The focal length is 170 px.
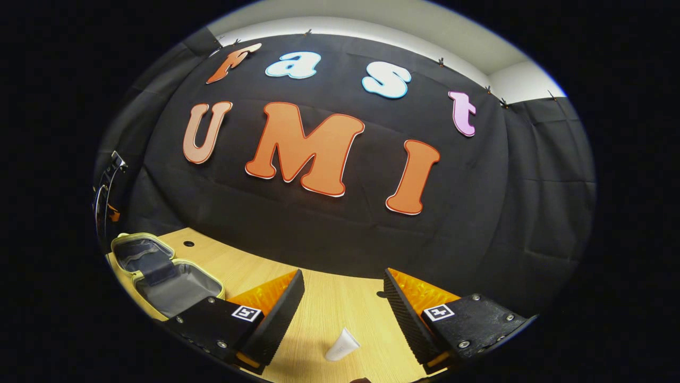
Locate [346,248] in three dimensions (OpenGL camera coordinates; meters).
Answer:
(0.019, -0.227, -0.627)

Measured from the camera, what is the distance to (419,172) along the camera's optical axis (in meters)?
0.585

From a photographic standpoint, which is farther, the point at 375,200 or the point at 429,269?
the point at 429,269

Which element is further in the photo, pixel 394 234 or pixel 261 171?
pixel 394 234

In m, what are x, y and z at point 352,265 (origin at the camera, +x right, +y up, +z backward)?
(0.045, -0.321, -0.654)

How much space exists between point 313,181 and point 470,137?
2.473ft

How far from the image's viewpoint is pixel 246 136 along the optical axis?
0.517 m

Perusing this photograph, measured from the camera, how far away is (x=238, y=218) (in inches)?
22.76

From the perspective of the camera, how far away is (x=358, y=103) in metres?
0.536

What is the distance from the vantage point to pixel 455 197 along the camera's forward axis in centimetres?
61.8

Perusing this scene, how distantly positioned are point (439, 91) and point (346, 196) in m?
0.696

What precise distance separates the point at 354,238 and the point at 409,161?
0.376 m

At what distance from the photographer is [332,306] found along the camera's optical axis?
0.451 m

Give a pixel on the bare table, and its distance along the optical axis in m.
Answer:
(329, 304), 0.463 m

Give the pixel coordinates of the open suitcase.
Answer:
[164, 277]

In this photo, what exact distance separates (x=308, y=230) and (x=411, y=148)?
507 millimetres

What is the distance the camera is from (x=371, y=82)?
0.529 metres

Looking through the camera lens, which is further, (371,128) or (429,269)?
(429,269)

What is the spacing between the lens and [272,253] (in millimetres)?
629
